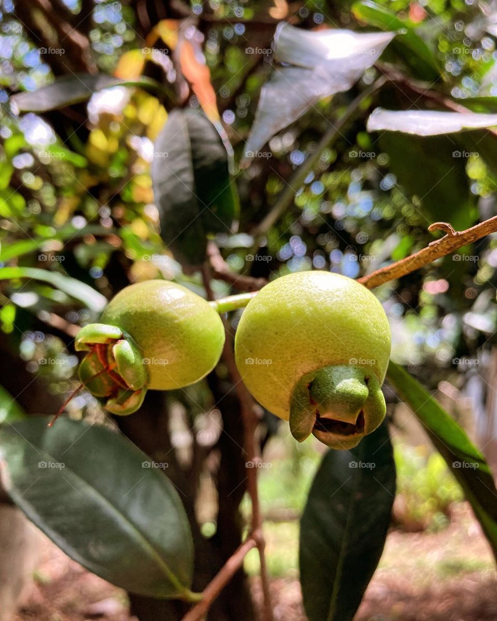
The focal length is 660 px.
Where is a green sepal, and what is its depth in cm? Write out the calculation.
Location: (302, 411)
Endpoints: (301, 441), (303, 375)
Span in the image = √((303 − 301)² + (441 − 375)²) = 66 px
True span ≈ 1.5 cm
Depth = focal length × true span ÷ span in the image = 660 × 1.5 ÷ 66 = 15.0 cm
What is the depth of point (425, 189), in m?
0.250
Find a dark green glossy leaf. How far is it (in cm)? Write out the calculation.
Location: (72, 92)
Endpoints: (11, 102), (155, 80)
Span in the image = √((155 − 11)² + (102 − 80)²) = 146 px
True span ≈ 5.7 cm
Depth = focal length × true span ÷ span in the image = 660 × 5.7 ÷ 146 = 25.8 cm
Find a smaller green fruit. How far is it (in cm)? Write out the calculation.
Location: (148, 343)
Endpoints: (81, 381), (213, 308)
Span in the image = √((213 − 81)² + (381 − 308)²) = 151 px
True span ≈ 3.9 cm
Depth = focal length × true span ÷ span in the image = 660 × 3.9 ÷ 151 = 17.0 cm
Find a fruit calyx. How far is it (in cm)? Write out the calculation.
Location: (336, 405)
Endpoints: (289, 418), (381, 393)
Span in the image = √((381 − 289)² + (418 − 393)²) = 95 px
True span ≈ 2.2 cm
Depth = focal length × true span ÷ span in the image = 660 × 2.2 ÷ 95 = 15.3 cm
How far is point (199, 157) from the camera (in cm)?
23.4
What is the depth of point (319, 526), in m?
0.212
